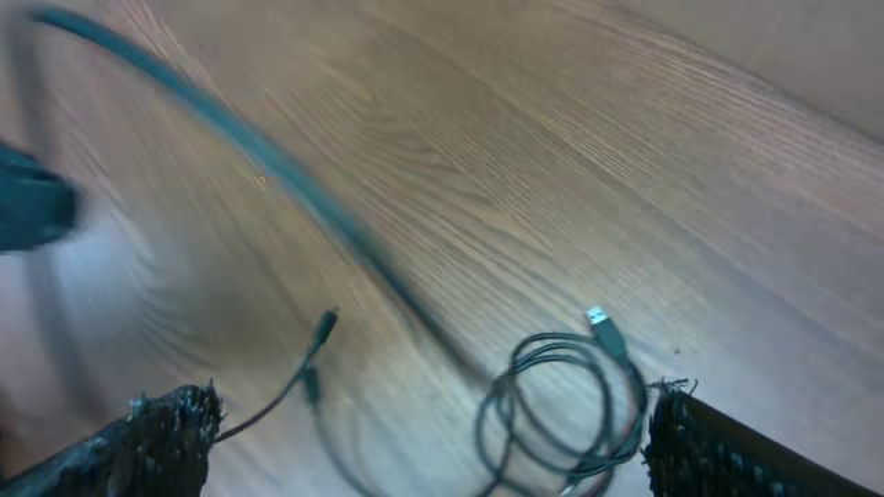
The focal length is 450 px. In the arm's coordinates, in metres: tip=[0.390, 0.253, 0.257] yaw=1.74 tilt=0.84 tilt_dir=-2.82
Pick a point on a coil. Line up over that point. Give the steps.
Coil: pixel (633, 406)
Spot straight below the gripper: (498, 429)
Error right in the image ≈ 0.098 m
Error up in the image ≈ 0.016 m
Image right, in the arm's axes = (cos(yaw), sin(yaw)) = (cos(1.74), sin(1.74)) = (-0.168, 0.986)
Image up, in the arm's axes = (-sin(yaw), cos(yaw)) = (-0.986, -0.168)
Move = error right × image right + error up × image up = 0.098 × (-0.168, 0.986) + 0.016 × (-0.986, -0.168) = (-0.032, 0.094) m
New position = tip + move = (0.390, 0.253) + (-0.032, 0.094) = (0.358, 0.347) m
Length of the move = √((-0.032)² + 0.094²) = 0.099 m
Already lined up (within 0.02 m)? 0.099 ≥ 0.02, so no
